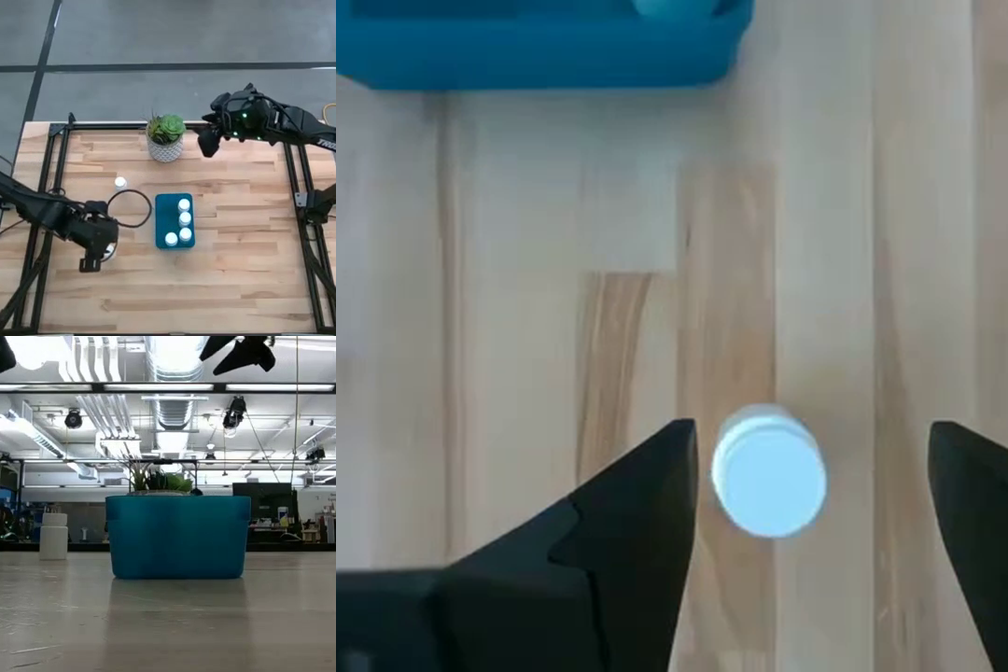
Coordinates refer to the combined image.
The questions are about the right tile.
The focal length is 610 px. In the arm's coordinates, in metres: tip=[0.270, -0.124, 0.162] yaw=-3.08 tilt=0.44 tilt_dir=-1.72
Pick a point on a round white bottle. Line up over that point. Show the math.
Round white bottle: pixel (770, 474)
Going straight down, the gripper lands at: (763, 420)
Error right in the picture ≈ 0.001 m
Error up in the picture ≈ -0.017 m
Picture right, in the arm's axes = (cos(yaw), sin(yaw)) = (cos(-3.08), sin(-3.08)) = (-0.998, -0.062)
Picture up, in the arm's axes = (-sin(yaw), cos(yaw)) = (0.062, -0.998)
Move = error right · picture right + error up · picture up = 0.001 · (-0.998, -0.062) + (-0.017) · (0.062, -0.998) = (-0.002, 0.017) m
Goal = tip + move = (0.270, -0.124) + (-0.002, 0.017) = (0.268, -0.107) m
Distance to move = √((-0.002)² + 0.017²) = 0.017 m
Lined up already (within 0.02 m)? 0.017 < 0.02, so yes
